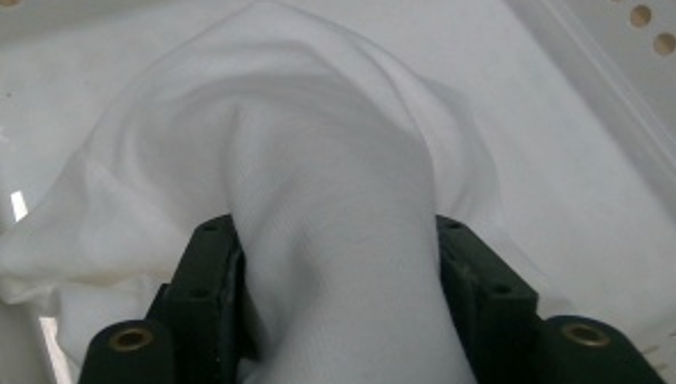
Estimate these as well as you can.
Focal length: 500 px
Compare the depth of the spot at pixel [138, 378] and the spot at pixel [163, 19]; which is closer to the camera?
The spot at pixel [138, 378].
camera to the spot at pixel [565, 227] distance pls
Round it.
Roughly 0.20 meters.
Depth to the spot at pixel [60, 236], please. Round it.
Roughly 0.10 meters.
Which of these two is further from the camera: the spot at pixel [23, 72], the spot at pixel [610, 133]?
The spot at pixel [610, 133].
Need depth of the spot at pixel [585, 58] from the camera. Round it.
Roughly 0.23 meters.
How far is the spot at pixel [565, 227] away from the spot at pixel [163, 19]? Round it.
Roughly 0.18 meters.
